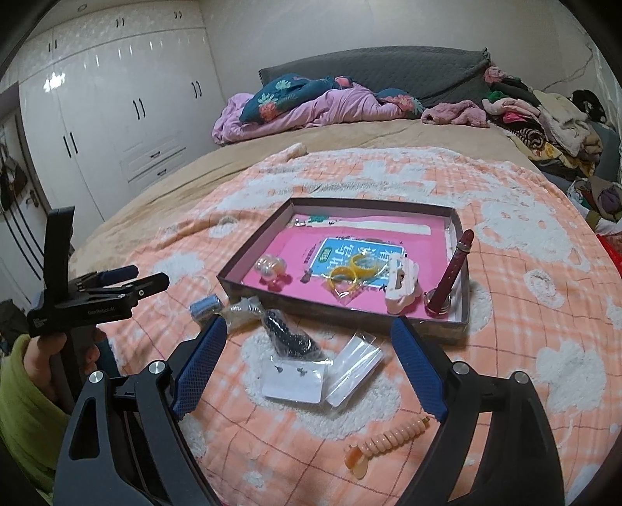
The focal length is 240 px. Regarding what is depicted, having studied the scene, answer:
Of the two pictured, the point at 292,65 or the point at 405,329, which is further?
the point at 292,65

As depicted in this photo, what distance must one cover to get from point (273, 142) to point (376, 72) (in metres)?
1.172

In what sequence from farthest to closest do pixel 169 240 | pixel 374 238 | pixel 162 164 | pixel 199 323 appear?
1. pixel 162 164
2. pixel 169 240
3. pixel 374 238
4. pixel 199 323

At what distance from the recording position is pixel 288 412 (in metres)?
0.194

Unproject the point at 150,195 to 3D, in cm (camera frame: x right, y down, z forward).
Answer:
(-81.1, -30.6, 99.7)

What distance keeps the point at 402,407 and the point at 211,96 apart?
3171mm

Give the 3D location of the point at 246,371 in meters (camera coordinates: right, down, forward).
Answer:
(-0.069, 0.128, 0.236)

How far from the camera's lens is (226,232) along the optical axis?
0.473m

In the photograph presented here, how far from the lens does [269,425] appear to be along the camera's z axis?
0.608 ft

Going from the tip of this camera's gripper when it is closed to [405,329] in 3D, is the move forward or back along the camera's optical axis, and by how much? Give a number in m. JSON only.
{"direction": "back", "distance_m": 0.028}

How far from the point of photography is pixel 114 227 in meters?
0.766

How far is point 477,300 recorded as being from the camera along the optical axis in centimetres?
23.0

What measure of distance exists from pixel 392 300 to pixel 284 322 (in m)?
0.117

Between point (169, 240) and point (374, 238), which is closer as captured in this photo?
point (374, 238)

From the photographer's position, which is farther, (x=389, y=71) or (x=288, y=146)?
(x=389, y=71)

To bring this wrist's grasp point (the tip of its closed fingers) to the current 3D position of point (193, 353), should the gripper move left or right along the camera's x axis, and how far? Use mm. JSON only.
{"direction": "left", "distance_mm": 48}

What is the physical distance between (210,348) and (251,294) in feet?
0.641

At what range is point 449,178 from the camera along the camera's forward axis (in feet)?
1.654

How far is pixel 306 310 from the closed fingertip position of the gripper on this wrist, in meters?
0.130

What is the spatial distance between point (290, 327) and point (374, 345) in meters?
0.090

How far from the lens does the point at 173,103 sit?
72.54 inches

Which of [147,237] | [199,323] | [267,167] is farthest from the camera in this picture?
[267,167]

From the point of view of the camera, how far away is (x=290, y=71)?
179.4 centimetres

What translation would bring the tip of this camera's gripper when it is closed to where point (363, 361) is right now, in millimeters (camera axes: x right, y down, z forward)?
(51, 64, 79)

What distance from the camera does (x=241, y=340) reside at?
269 millimetres

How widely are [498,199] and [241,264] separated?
53.2 cm

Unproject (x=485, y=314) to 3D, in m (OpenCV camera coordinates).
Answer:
(0.202, 0.067, 0.212)
